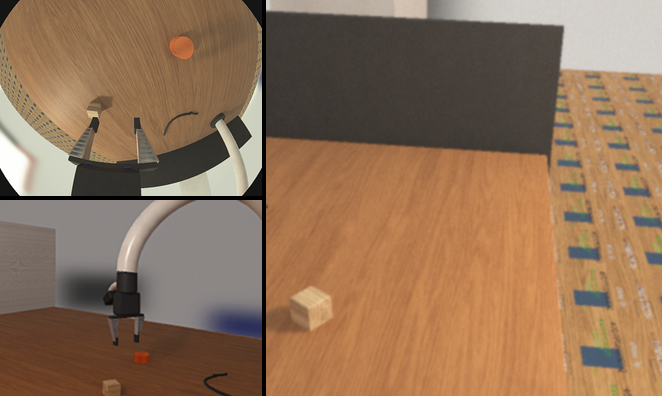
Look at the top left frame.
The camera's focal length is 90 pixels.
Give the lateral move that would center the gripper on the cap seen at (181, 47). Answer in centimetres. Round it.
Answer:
right: 11 cm
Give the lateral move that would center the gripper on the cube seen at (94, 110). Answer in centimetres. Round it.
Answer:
left: 6 cm
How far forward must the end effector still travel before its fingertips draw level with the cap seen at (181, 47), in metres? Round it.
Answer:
0.06 m
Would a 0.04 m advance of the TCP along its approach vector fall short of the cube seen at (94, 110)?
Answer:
yes
